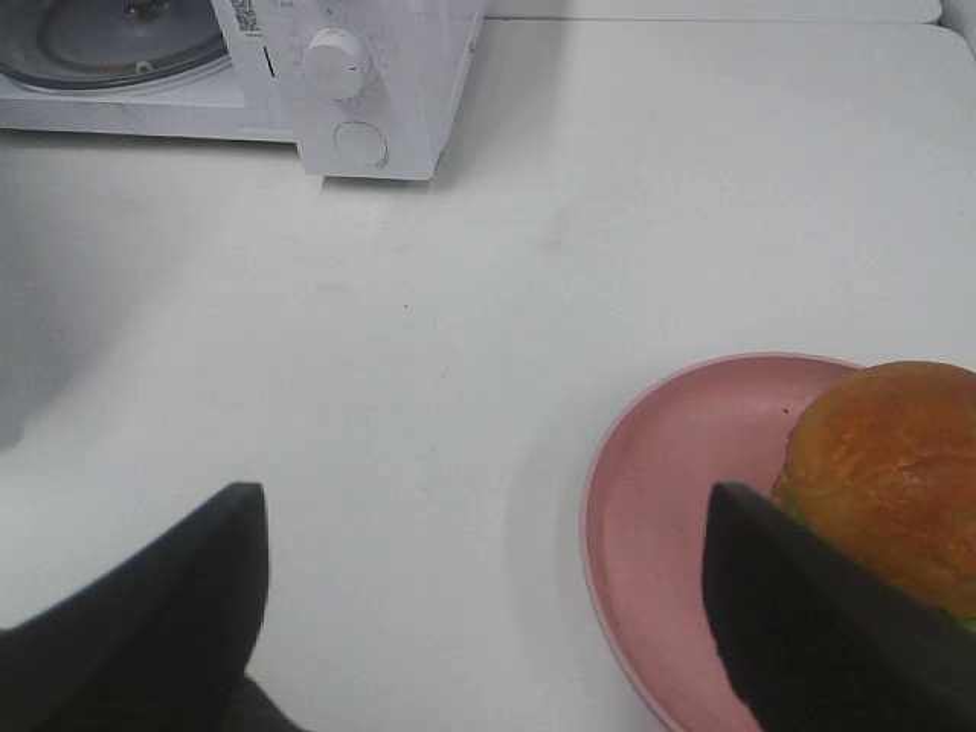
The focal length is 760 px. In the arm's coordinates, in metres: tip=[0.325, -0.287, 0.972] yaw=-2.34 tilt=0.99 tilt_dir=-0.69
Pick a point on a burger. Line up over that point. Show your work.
Burger: pixel (892, 481)
Going straight down, the gripper lands: below the image
Gap right in the image ≈ 0.132 m
Gap up in the image ≈ 0.072 m
Image right, in the arm's axes = (cos(yaw), sin(yaw)) = (cos(-2.34), sin(-2.34)) = (-0.696, -0.718)
Image up, in the arm's axes = (-sin(yaw), cos(yaw)) = (0.718, -0.696)
Move = gap right * image right + gap up * image up = 0.132 * (-0.696, -0.718) + 0.072 * (0.718, -0.696) = (-0.040, -0.145) m
Target = tip + move = (0.325, -0.287) + (-0.040, -0.145) = (0.285, -0.432) m
Length of the move = sqrt((-0.040)^2 + (-0.145)^2) = 0.150 m
Lined up to begin with (within 0.02 m)? 0.150 >= 0.02, so no
